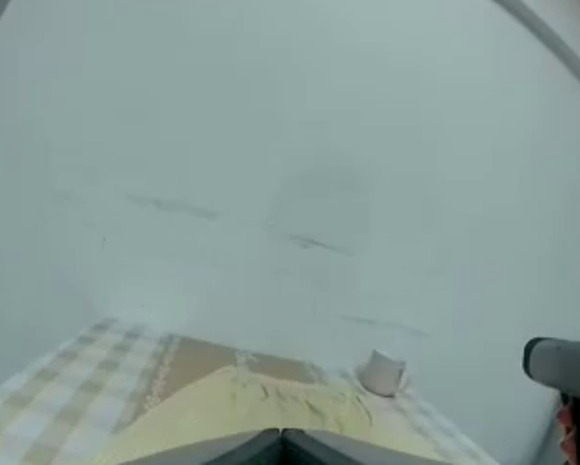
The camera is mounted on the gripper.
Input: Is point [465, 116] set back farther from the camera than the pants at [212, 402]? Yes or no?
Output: yes
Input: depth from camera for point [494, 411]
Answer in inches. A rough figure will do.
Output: 31 in or so.
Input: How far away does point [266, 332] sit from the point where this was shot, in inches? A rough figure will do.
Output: Around 25 in.
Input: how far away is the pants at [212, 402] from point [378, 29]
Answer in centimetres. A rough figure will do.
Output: They're about 95 cm apart.
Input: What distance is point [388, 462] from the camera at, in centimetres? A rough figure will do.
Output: Point [388, 462] sits about 7 cm away.
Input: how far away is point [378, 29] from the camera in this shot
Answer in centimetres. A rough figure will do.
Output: About 73 cm.
